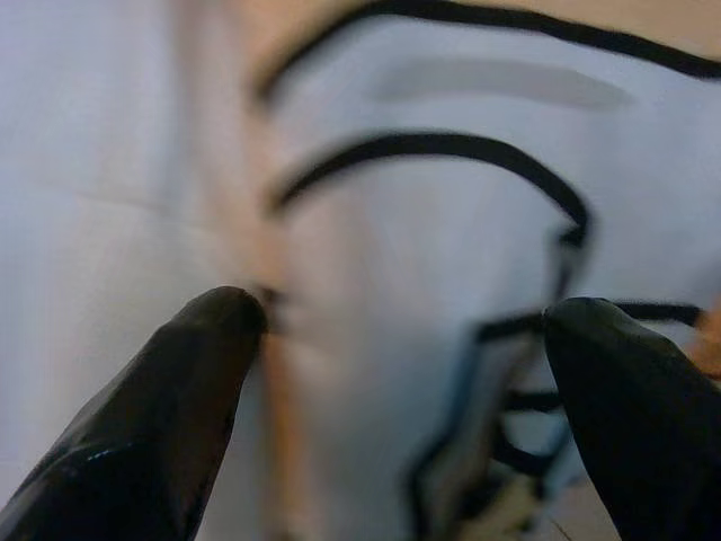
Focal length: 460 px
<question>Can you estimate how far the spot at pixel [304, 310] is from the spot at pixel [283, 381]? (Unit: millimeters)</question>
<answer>17 mm</answer>
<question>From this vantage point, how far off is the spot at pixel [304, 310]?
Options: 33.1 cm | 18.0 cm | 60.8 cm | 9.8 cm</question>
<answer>9.8 cm</answer>
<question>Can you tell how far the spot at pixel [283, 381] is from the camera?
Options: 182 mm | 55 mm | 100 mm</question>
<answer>100 mm</answer>
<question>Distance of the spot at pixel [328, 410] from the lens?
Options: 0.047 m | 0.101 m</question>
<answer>0.101 m</answer>
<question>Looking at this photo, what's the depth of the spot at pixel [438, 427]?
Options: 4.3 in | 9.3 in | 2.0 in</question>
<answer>4.3 in</answer>
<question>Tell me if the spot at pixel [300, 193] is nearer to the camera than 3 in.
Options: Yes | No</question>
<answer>No</answer>
